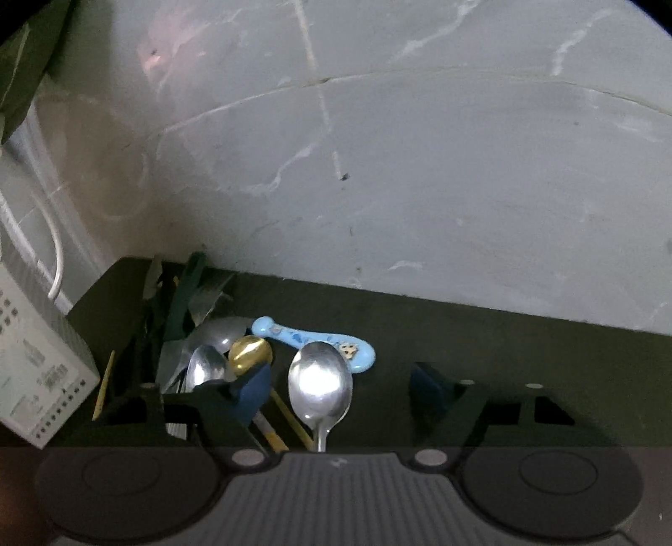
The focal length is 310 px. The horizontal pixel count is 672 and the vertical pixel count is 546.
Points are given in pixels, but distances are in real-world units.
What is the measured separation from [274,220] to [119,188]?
0.680 ft

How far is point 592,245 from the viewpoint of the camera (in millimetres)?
128

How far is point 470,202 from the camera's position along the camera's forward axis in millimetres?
148

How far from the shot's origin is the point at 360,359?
17.2cm

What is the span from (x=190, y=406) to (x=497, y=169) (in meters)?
0.158

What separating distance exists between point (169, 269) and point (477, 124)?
1.029 feet

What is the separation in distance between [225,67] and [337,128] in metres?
0.079

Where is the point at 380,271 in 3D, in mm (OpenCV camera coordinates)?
(27, -13, 207)

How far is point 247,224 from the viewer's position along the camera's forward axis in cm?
22.6

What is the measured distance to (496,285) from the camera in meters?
0.176

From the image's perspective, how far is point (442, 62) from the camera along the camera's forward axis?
0.103m

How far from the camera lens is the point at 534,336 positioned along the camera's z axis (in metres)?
0.164

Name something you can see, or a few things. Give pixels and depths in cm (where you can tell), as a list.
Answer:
- gold spoon (250, 353): 18.3 cm
- caddy (38, 370)
- large silver spoon (320, 384): 13.8 cm
- light blue baby spoon (309, 337)

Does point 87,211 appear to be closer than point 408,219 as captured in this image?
No

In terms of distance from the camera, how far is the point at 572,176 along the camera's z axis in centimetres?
11.1

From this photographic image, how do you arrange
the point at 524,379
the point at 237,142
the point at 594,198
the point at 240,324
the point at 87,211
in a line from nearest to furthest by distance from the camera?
the point at 594,198
the point at 524,379
the point at 237,142
the point at 240,324
the point at 87,211

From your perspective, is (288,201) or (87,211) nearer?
(288,201)

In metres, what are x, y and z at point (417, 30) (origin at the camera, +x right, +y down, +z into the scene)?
(0.033, -0.112, 0.096)
